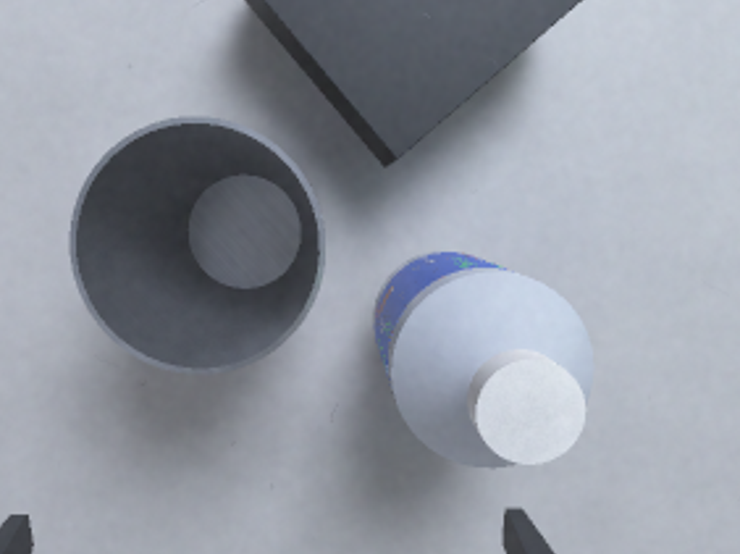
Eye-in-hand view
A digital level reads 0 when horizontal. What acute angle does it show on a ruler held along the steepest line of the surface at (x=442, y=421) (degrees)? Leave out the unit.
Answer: 56
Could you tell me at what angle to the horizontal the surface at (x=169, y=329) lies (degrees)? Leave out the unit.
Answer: 87
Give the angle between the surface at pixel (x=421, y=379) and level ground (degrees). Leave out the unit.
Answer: 56
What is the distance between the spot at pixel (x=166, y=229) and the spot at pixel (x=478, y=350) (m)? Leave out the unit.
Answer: 0.16
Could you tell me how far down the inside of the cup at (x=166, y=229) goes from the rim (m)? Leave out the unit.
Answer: 0.12
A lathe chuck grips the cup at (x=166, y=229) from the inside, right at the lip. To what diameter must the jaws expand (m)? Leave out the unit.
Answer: 0.08
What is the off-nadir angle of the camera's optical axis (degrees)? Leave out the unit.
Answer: 7
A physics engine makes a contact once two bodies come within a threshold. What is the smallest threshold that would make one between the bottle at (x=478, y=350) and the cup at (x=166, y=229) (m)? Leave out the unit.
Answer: 0.03
